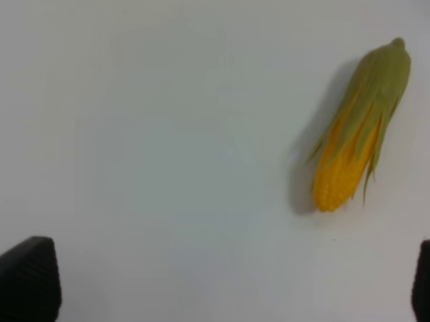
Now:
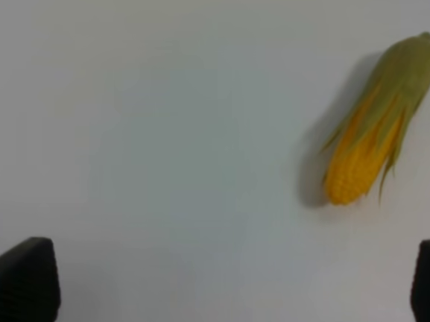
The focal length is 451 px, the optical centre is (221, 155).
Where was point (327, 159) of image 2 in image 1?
[314, 167]
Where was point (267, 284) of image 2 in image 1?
[266, 290]
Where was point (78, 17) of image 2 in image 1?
[69, 49]
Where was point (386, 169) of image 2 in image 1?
[368, 173]
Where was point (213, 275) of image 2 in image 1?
[215, 286]
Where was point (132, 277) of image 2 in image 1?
[141, 295]
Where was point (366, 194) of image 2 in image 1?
[352, 198]
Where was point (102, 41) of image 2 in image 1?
[94, 71]
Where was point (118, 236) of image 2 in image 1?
[124, 257]
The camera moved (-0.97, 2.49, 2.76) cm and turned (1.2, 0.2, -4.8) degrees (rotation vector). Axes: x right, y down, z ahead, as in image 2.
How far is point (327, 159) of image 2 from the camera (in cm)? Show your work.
Match in image 1: (314, 167)
Lens distortion: small
Without the rotation = (314, 167) rotated by (-1.2, -0.2, 4.8) degrees = (311, 184)
Parallax in y = 184 - 159 = 25 px
Pixels from centre = 184 - 155 = 29 px
Depth = (focal length * move down - pixels from centre * move ahead) / parallax = (451 * 2.49 - 29 * 2.76) / 25 = (1122.99 - 80.04) / 25 = 1042.95 / 25 = 41.7 cm
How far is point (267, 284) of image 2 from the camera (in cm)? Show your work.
Match in image 1: (266, 290)
Lens distortion: small
Without the rotation = (266, 290) rotated by (-1.2, -0.2, 4.8) degrees = (253, 304)
Parallax in y = 304 - 284 = 20 px
Pixels from centre = 304 - 155 = 149 px
Depth = (focal length * move down - pixels from centre * move ahead) / parallax = (451 * 2.49 - 149 * 2.76) / 20 = (1122.99 - 411.24) / 20 = 711.75 / 20 = 35.6 cm
